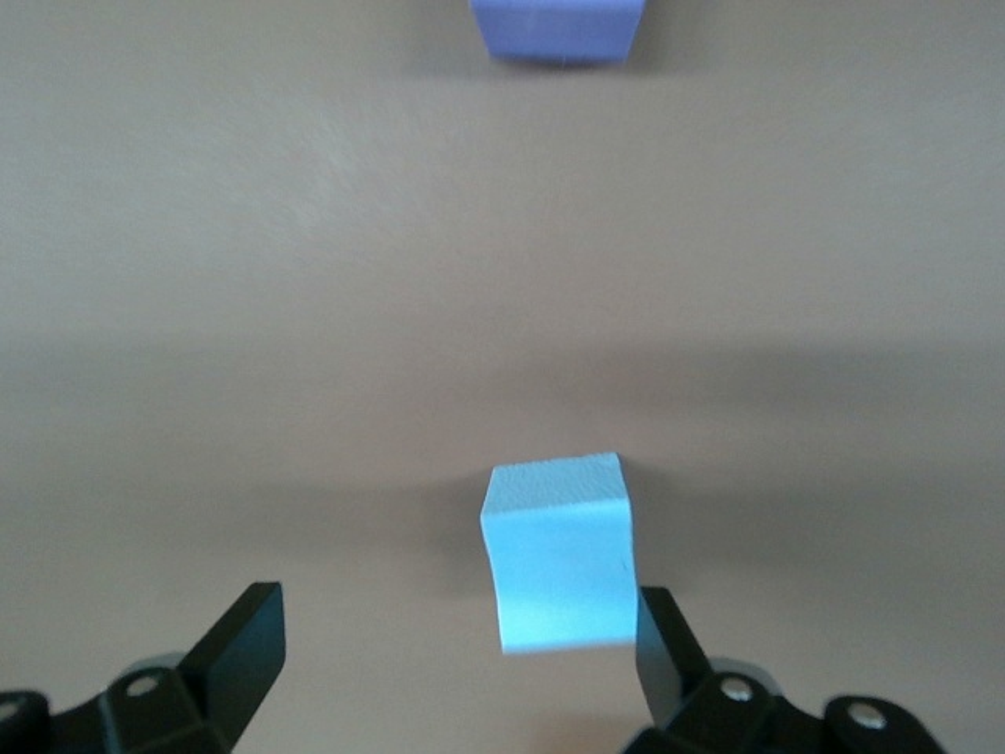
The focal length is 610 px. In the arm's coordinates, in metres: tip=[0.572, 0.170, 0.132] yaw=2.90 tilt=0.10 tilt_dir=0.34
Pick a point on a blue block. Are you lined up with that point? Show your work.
Blue block: pixel (556, 517)
Where the gripper would land: (504, 455)
Error right in the image: about 0.025 m
Error up in the image: about -0.005 m
Image right, in the arm's axes = (cos(yaw), sin(yaw)) = (cos(2.90), sin(2.90)) = (-0.971, 0.239)
Image up, in the arm's axes = (-sin(yaw), cos(yaw)) = (-0.239, -0.971)
Move = error right * image right + error up * image up = 0.025 * (-0.971, 0.239) + (-0.005) * (-0.239, -0.971) = (-0.023, 0.011) m
New position = tip + move = (0.572, 0.170) + (-0.023, 0.011) = (0.549, 0.181) m
Length of the move = sqrt((-0.023)^2 + 0.011^2) = 0.025 m
Lined up (within 0.02 m)? 0.025 >= 0.02, so no
